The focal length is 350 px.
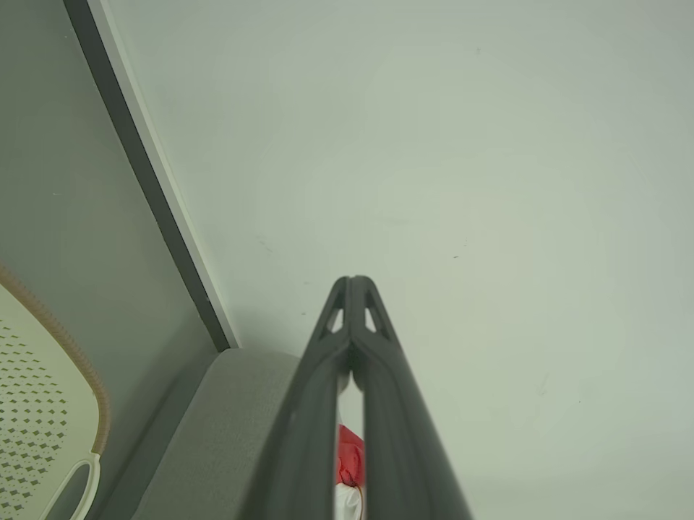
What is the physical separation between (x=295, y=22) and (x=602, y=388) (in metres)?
0.958

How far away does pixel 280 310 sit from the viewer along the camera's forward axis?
2.567 ft

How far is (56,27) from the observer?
1.683ft

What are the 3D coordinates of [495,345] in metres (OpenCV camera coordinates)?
(0.334, 0.192, 0.771)

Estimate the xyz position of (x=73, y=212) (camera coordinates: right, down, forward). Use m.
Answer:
(-0.425, -0.074, 0.539)

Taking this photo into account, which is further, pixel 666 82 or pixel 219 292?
pixel 219 292

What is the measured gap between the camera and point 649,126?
0.532m

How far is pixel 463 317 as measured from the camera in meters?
0.755

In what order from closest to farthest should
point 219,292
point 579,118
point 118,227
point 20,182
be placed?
1. point 20,182
2. point 579,118
3. point 118,227
4. point 219,292

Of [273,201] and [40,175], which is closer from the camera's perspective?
[40,175]

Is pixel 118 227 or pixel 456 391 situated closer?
pixel 118 227

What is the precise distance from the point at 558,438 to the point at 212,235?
97.8 cm

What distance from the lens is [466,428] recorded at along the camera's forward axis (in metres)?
0.871

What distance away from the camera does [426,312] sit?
2.480 feet

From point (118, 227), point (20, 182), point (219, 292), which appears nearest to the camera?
point (20, 182)

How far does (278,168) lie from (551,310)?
615mm

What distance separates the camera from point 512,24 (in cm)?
48.8

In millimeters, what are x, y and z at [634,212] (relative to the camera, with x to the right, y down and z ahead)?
(506, -84, 601)

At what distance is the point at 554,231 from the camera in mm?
638

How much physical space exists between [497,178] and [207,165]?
0.502 m

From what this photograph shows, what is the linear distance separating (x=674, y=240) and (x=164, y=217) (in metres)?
0.948

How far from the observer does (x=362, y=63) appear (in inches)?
20.80

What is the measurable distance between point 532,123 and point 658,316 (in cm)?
47.3
